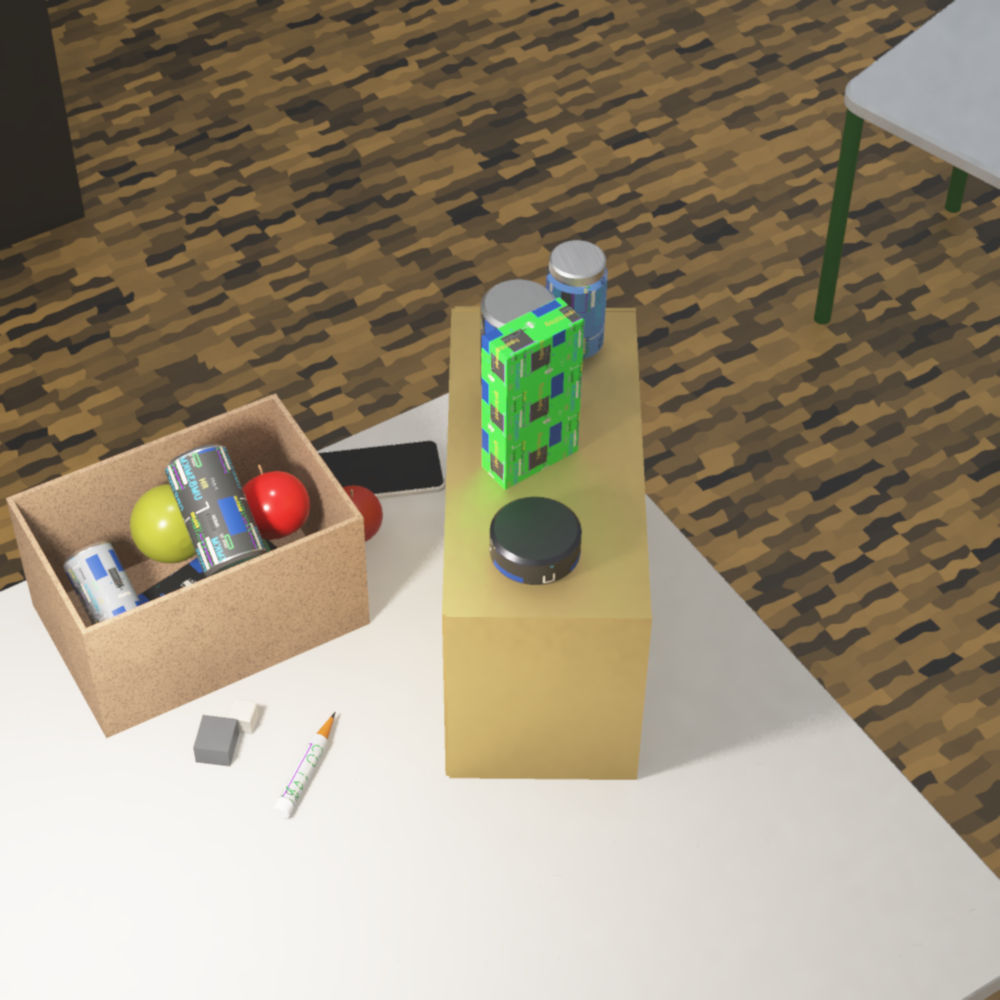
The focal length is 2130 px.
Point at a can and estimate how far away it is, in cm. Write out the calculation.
Position in the image: (535, 540)
Opposite edges: (489, 540), (580, 540)
Size in pixels = 580 - 489 = 91 px
Physical size ~ 8.3 cm
Distance = focal length * physical size / size in pixels = 2130 * 8.3 / 91 = 194.3 cm
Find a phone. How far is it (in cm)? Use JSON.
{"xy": [389, 468], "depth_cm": 239.1}
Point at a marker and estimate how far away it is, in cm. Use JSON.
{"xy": [303, 770], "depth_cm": 210.7}
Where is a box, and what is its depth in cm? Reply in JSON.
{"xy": [531, 392], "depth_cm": 196.1}
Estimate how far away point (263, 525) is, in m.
2.165
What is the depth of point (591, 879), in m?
2.045
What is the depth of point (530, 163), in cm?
376.4
